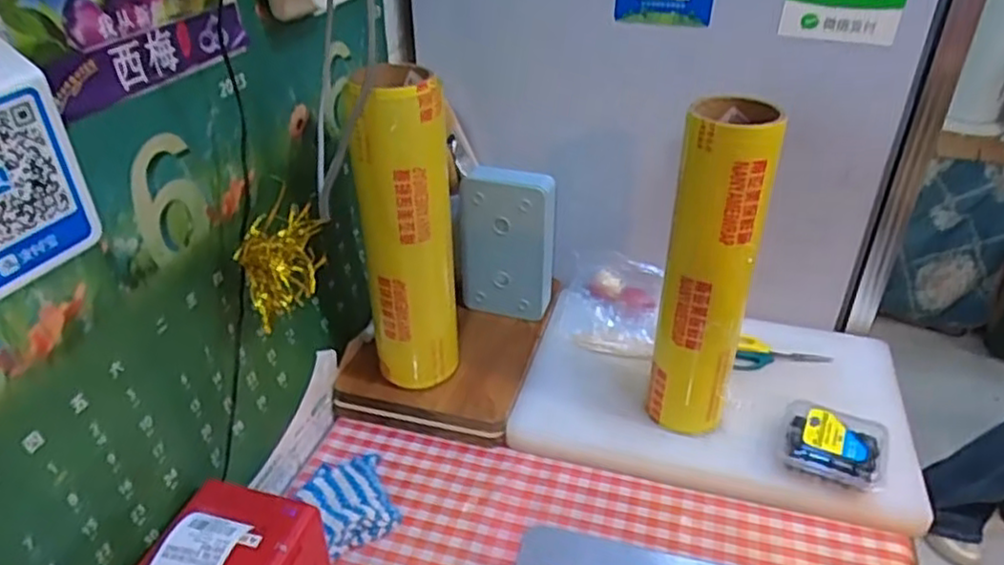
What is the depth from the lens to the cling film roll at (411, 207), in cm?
78.1
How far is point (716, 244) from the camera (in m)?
0.692
